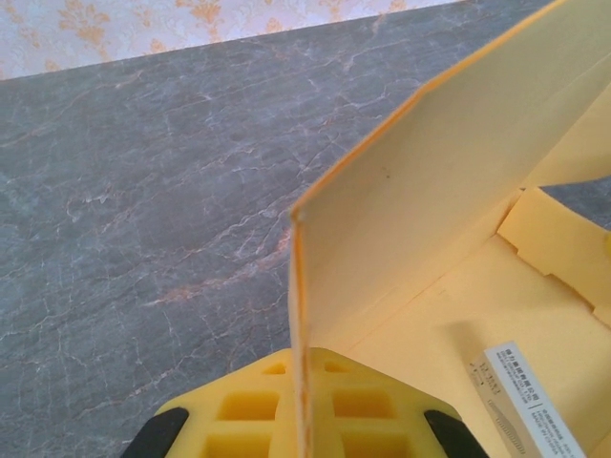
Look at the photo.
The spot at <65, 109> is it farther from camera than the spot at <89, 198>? yes
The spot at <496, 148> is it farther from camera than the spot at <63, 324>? no
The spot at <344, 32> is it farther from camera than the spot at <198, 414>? yes
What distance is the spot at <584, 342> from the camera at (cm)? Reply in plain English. It's 18.4 cm away.
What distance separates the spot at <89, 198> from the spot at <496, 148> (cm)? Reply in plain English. Roughly 30.6 cm.
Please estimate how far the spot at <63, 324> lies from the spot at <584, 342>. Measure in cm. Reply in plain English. Somewhere around 30.2 cm.
